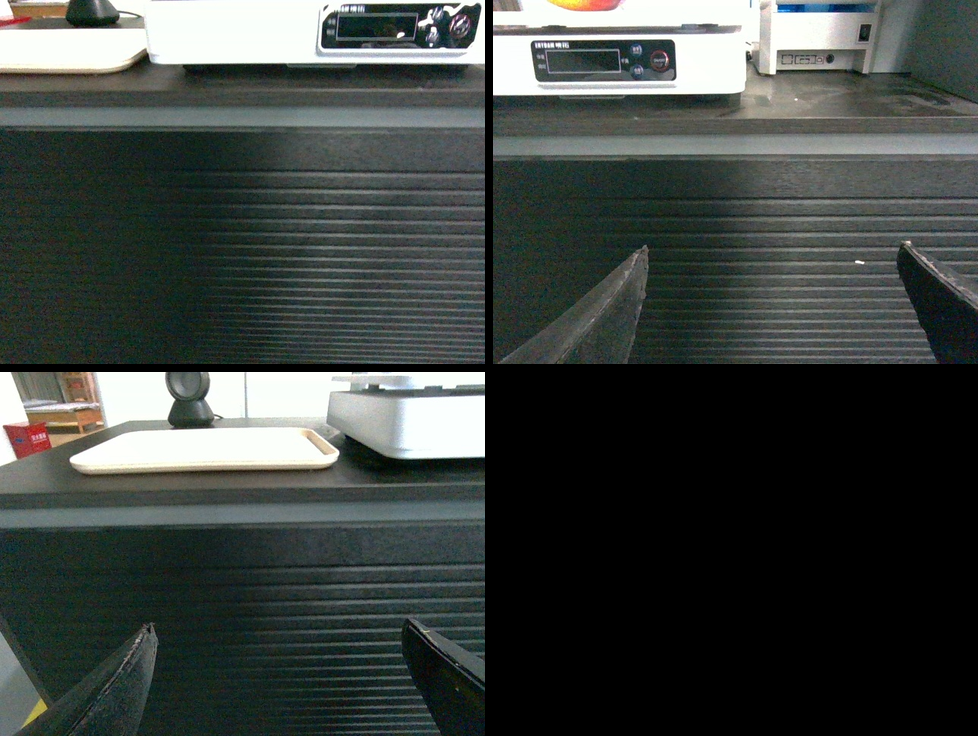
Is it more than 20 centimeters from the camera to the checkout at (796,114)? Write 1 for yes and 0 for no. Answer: 1
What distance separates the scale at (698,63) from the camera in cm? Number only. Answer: 28.3
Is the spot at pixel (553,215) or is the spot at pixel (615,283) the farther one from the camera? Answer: spot at pixel (553,215)
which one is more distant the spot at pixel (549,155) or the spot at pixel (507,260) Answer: spot at pixel (507,260)
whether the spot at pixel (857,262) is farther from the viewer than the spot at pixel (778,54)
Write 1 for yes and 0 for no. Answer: 0
